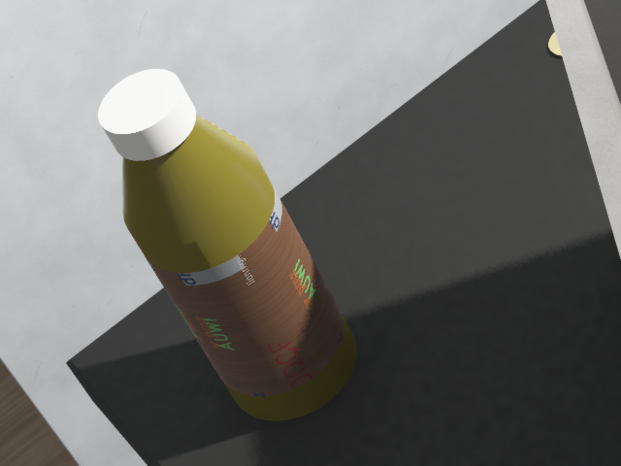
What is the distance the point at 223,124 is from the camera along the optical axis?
1.218m

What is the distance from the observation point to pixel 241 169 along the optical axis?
691mm

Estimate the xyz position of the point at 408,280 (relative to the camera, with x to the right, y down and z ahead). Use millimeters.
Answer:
(38, 18, 781)

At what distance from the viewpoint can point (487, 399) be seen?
728 mm

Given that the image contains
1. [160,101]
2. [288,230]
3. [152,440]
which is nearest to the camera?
[160,101]

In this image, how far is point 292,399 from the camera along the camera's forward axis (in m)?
0.747

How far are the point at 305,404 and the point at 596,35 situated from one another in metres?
0.180

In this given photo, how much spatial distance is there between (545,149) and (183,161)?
18.4 centimetres

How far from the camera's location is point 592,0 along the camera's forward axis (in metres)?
0.656

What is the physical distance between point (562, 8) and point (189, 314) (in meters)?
0.198

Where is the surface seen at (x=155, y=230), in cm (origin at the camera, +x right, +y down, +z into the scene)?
(-5.2, -0.1, 68.9)

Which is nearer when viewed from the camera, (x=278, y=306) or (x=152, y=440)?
(x=278, y=306)

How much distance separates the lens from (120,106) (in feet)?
2.221

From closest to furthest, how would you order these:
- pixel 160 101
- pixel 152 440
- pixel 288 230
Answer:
pixel 160 101, pixel 288 230, pixel 152 440

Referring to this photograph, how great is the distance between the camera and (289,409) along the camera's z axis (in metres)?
0.751

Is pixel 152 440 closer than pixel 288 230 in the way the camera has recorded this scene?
No

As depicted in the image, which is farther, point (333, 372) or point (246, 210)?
point (333, 372)

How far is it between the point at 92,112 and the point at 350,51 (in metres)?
0.175

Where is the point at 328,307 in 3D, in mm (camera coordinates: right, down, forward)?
(7, 27, 743)

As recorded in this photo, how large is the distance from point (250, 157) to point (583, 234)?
14.2cm

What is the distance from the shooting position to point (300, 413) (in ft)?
2.469

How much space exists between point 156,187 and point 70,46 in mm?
468

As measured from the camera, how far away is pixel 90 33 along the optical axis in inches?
44.74
